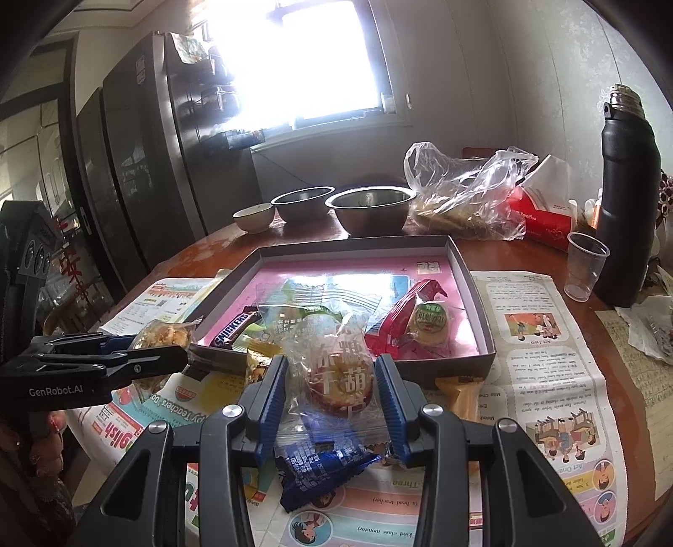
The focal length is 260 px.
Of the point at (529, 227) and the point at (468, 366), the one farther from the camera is the point at (529, 227).
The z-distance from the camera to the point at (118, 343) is 14.6 centimetres.
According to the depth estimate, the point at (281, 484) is 13.9 centimetres from the camera.
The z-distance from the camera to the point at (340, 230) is 53.4 centimetres.
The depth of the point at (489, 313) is 24.4 centimetres.
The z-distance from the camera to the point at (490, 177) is 28.0 centimetres.
